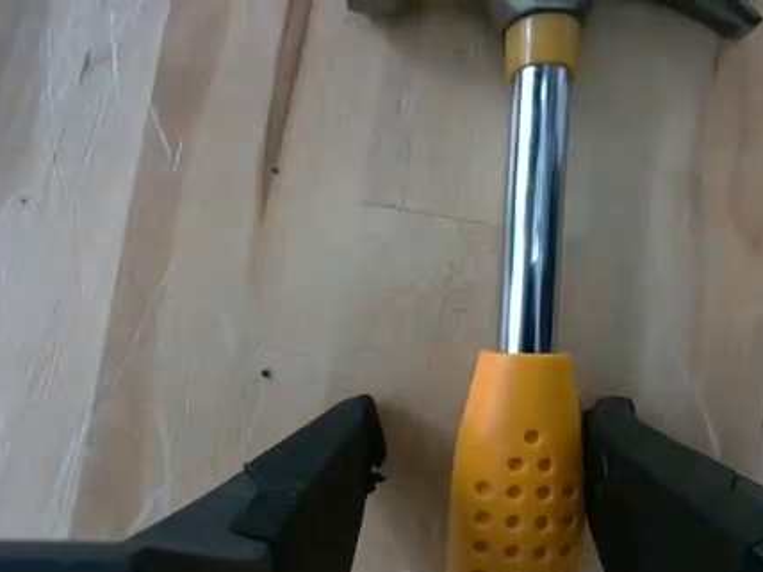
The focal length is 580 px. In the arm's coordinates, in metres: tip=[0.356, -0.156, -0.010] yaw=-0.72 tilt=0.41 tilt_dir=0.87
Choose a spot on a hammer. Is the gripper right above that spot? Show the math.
Hammer: pixel (526, 428)
Spot straight below the gripper: (467, 427)
Error right in the picture ~ 0.008 m
Error up in the picture ~ 0.002 m
Picture right, in the arm's axes = (cos(yaw), sin(yaw)) = (cos(-0.72), sin(-0.72)) = (0.752, -0.659)
Picture up, in the arm's axes = (-sin(yaw), cos(yaw)) = (0.659, 0.752)
Move = error right * picture right + error up * picture up = 0.008 * (0.752, -0.659) + 0.002 * (0.659, 0.752) = (0.007, -0.004) m
Goal = tip + move = (0.356, -0.156) + (0.007, -0.004) = (0.363, -0.160) m
Distance to move = sqrt(0.007**2 + (-0.004)**2) = 0.008 m
Lined up (within 0.02 m)? 0.008 < 0.02, so yes
